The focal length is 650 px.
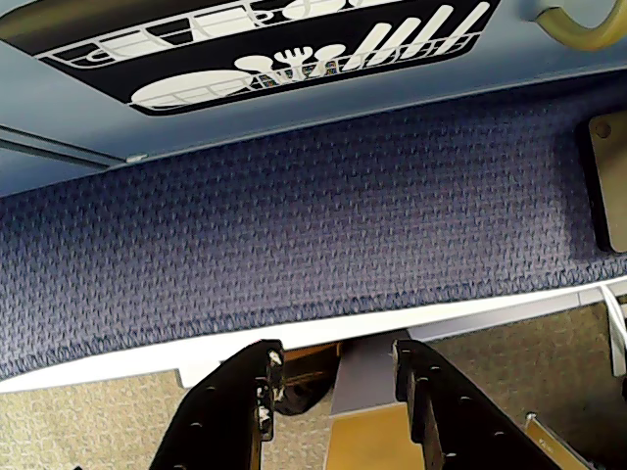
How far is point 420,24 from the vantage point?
0.17 metres

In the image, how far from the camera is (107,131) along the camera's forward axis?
215 mm

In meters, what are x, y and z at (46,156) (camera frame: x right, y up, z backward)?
(-0.103, 0.027, -0.223)

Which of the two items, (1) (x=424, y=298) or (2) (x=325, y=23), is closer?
(2) (x=325, y=23)

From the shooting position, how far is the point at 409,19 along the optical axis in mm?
168

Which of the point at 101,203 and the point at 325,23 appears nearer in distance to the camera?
the point at 325,23

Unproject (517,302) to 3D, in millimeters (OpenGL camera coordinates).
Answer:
(82, -32, -287)

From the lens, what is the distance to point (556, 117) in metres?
0.26

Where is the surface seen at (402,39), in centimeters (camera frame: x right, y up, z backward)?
(1.9, 5.5, -18.2)

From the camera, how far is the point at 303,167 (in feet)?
0.87

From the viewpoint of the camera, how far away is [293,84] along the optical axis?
0.21 metres

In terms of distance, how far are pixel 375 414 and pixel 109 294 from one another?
0.13 metres

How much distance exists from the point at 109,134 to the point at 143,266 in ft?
0.23

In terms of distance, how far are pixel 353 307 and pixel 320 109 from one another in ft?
0.28

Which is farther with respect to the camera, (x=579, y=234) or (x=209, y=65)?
(x=579, y=234)

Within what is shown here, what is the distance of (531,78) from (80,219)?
19.5 cm

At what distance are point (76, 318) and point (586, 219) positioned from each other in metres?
0.22

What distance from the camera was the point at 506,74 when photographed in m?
0.24

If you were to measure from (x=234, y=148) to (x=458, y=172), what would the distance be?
0.304 ft

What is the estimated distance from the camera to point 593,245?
265mm

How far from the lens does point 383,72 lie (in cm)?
21.1
